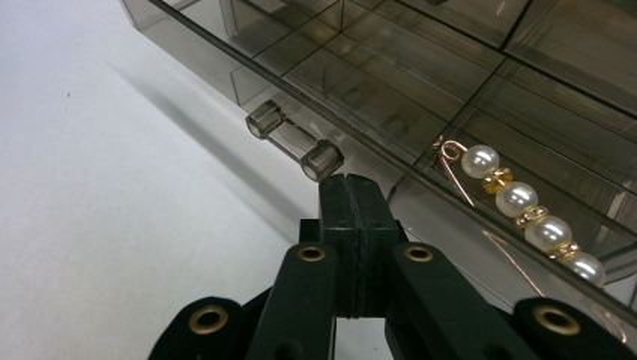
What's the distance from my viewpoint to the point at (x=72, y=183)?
Approximately 153 mm.
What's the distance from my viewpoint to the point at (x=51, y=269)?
Approximately 132 mm.
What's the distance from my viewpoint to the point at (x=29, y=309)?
Approximately 124 mm.
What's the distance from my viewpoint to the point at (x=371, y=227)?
Approximately 77 mm.
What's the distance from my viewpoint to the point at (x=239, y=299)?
Approximately 128 mm.
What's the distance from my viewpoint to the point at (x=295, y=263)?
Approximately 67 mm.
